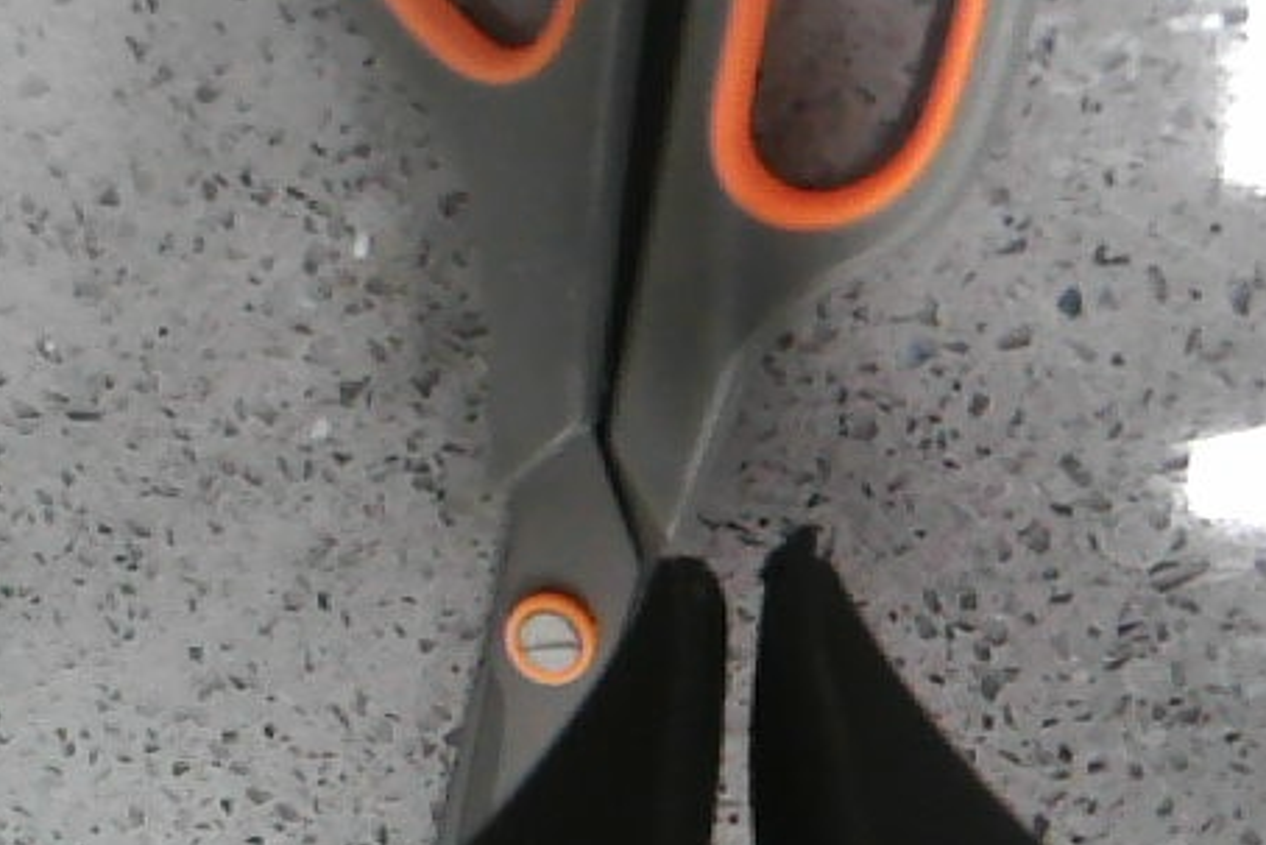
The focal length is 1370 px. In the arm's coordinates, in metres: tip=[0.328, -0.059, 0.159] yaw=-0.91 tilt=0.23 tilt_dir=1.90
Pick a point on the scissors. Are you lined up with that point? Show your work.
Scissors: pixel (645, 244)
Where the gripper would land: (813, 469)
Gap right in the image: about -0.018 m
Gap up in the image: about 0.026 m
Image right, in the arm's axes = (cos(yaw), sin(yaw)) = (cos(-0.91), sin(-0.91)) = (0.614, -0.790)
Image up, in the arm's axes = (-sin(yaw), cos(yaw)) = (0.790, 0.614)
Move = gap right * image right + gap up * image up = -0.018 * (0.614, -0.790) + 0.026 * (0.790, 0.614) = (0.009, 0.030) m
Target = tip + move = (0.328, -0.059) + (0.009, 0.030) = (0.337, -0.029) m
Length of the move = sqrt(0.009^2 + 0.030^2) = 0.031 m
Lined up (within 0.02 m)? 0.031 >= 0.02, so no
